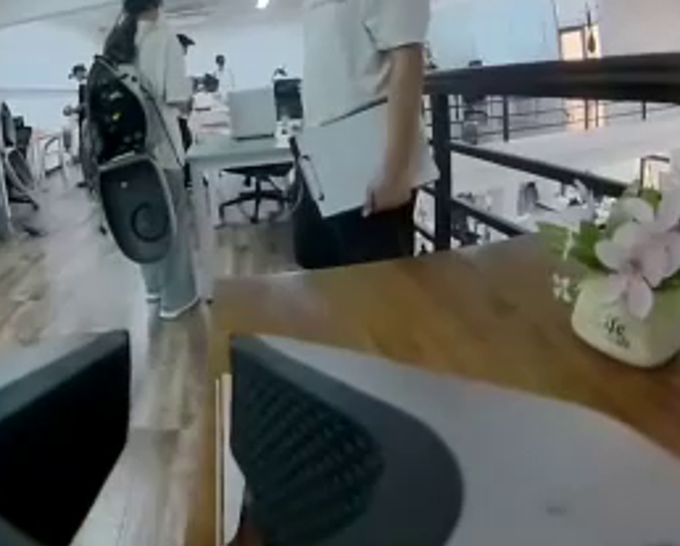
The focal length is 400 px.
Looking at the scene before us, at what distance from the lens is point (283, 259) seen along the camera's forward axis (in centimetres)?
252.9

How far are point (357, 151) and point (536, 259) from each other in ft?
1.659

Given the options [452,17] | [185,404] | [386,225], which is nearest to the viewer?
[386,225]

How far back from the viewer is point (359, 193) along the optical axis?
103.0 centimetres

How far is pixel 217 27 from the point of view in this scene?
3.949 m

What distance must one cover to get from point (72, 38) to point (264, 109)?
357.8 centimetres

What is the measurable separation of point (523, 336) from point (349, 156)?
641mm

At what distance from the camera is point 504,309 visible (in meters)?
0.548

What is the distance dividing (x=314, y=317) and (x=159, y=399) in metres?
1.144

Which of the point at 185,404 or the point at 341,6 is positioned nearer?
the point at 341,6

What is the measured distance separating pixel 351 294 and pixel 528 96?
0.668m

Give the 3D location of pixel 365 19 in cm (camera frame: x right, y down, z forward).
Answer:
(10.1, -59.6, 87.2)

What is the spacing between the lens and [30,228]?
2.882 m

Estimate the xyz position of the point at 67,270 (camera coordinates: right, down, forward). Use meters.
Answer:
(-1.766, 0.088, 2.274)

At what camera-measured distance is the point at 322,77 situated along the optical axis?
1.004m

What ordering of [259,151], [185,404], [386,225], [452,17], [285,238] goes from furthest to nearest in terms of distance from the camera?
[452,17]
[285,238]
[259,151]
[185,404]
[386,225]

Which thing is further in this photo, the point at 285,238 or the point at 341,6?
the point at 285,238

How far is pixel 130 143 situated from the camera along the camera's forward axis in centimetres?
151.9

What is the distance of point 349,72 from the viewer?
0.951m

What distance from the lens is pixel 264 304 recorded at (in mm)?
571

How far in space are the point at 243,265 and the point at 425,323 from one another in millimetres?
2028

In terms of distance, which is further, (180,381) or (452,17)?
(452,17)

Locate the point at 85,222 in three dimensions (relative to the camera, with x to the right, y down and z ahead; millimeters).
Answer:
(-2263, -344, 3112)
